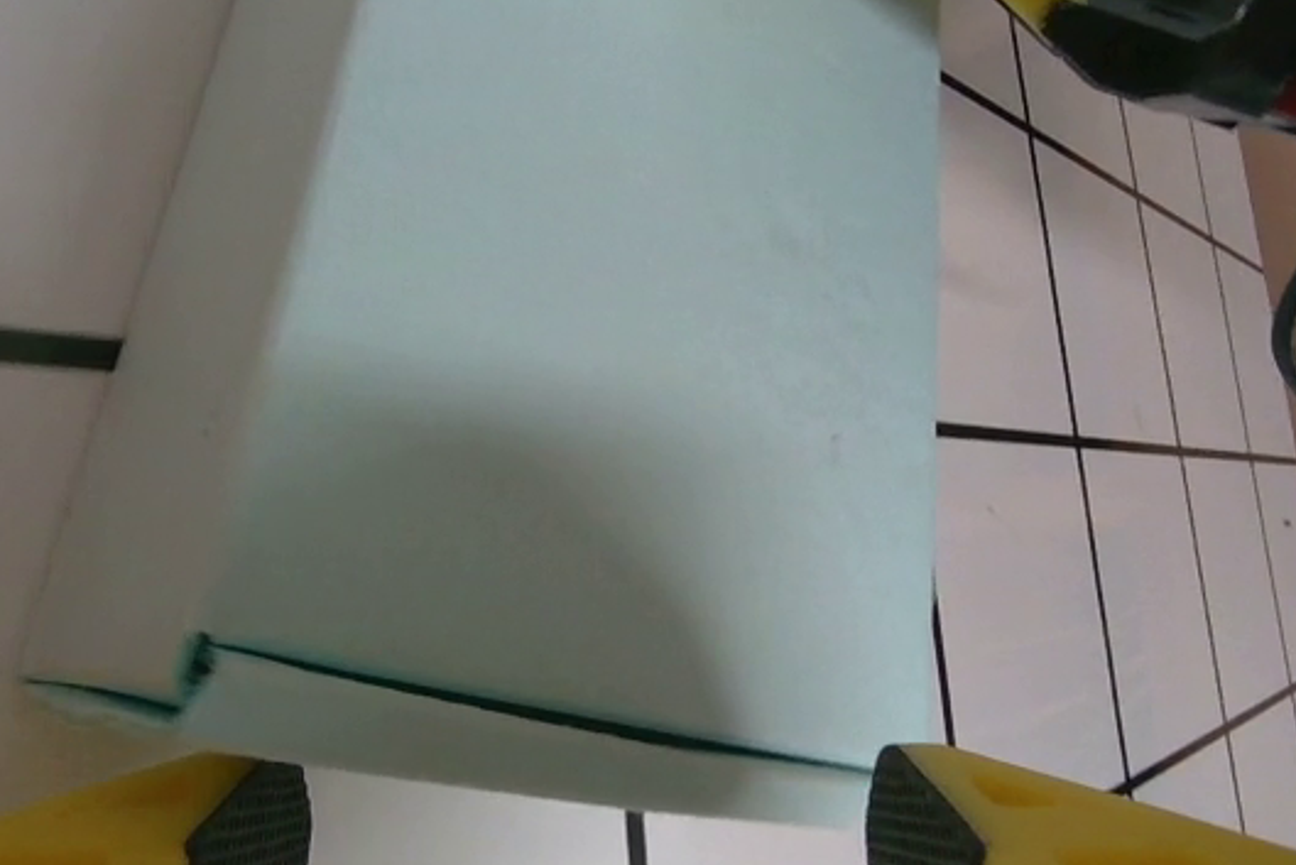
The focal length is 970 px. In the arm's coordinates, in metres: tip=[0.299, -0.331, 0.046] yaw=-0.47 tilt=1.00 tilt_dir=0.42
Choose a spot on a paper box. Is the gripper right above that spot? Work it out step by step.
Paper box: pixel (510, 464)
Going straight down, the gripper lands at: (588, 787)
Gap right in the image ≈ -0.016 m
Gap up in the image ≈ 0.028 m
Image right, in the arm's axes = (cos(yaw), sin(yaw)) = (cos(-0.47), sin(-0.47)) = (0.892, -0.453)
Image up, in the arm's axes = (-sin(yaw), cos(yaw)) = (0.453, 0.892)
Move = gap right * image right + gap up * image up = -0.016 * (0.892, -0.453) + 0.028 * (0.453, 0.892) = (-0.002, 0.032) m
Goal = tip + move = (0.299, -0.331) + (-0.002, 0.032) = (0.297, -0.299) m
Distance to move = sqrt((-0.002)^2 + 0.032^2) = 0.032 m
Lined up (within 0.02 m)? 0.032 >= 0.02, so no
